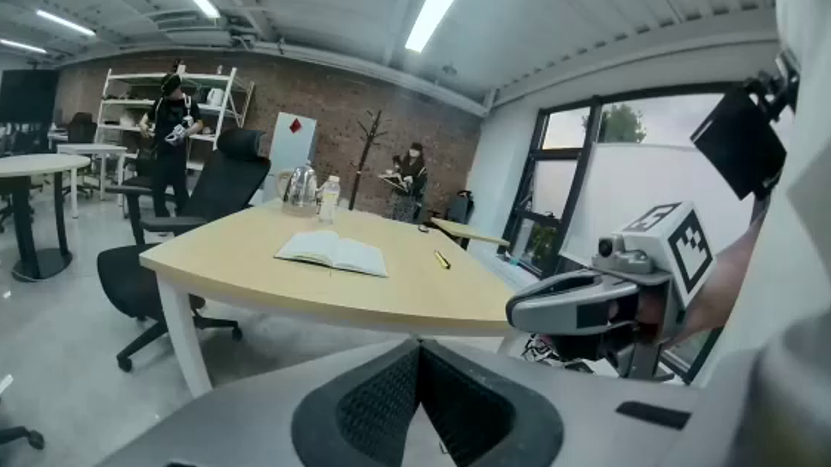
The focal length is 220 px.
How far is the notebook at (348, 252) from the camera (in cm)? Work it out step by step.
Actual span ≈ 27.4 cm
Edges: (287, 241), (383, 259)
Span in the image = √((383 − 287)² + (259 − 241)²) = 98 px
Distance = focal length × actual span / span in the image = 220 × 27.4 / 98 = 61.5 cm
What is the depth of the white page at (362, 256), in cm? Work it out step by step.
Actual span ≈ 13.4 cm
Edges: (336, 252), (384, 261)
Span in the image = √((384 − 336)² + (261 − 252)²) = 49 px
Distance = focal length × actual span / span in the image = 220 × 13.4 / 49 = 60.2 cm
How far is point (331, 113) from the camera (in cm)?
318.9
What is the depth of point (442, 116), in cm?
357.9
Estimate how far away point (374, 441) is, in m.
0.067
